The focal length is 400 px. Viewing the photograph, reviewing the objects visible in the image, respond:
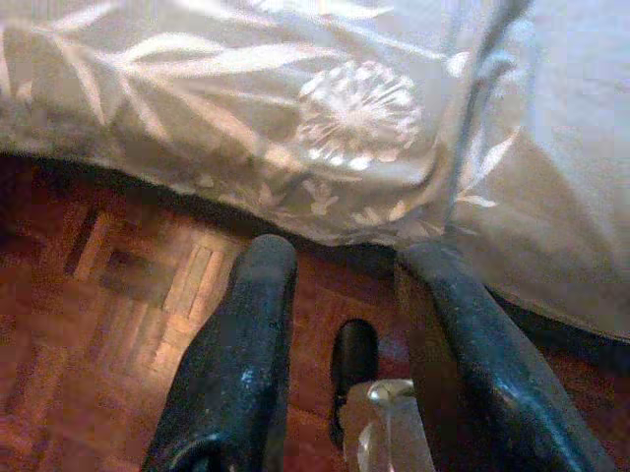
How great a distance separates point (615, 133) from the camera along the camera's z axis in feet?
0.760

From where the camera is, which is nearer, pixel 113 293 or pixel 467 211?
pixel 467 211

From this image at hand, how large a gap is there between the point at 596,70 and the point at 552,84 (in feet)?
0.086

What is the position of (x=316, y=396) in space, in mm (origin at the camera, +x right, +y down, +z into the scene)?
(-2, 255, 646)

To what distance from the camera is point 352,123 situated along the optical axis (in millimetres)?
251

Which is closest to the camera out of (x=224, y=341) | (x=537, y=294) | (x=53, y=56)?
(x=224, y=341)

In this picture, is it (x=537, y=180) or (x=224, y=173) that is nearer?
(x=537, y=180)

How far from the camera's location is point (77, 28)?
27.1 centimetres

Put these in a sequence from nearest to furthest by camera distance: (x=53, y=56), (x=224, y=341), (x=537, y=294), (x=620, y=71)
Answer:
(x=224, y=341), (x=620, y=71), (x=53, y=56), (x=537, y=294)

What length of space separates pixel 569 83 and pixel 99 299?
28.62 inches

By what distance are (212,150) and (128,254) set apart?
1.652 ft

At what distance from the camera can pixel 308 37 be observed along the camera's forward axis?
0.827ft

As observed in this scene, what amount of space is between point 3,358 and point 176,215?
0.382 metres

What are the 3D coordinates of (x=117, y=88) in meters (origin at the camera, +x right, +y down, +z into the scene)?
(-0.140, -0.106, 0.274)

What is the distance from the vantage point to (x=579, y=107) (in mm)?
235

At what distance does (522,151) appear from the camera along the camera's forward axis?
0.791 ft

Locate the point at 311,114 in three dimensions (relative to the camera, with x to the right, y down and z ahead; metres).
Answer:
(-0.004, -0.081, 0.254)

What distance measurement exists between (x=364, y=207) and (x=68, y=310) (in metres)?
0.633

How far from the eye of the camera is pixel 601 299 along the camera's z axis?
0.279 metres

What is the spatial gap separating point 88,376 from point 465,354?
2.519 ft

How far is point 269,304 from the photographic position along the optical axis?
0.227 feet

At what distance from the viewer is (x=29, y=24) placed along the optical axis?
27.4 cm
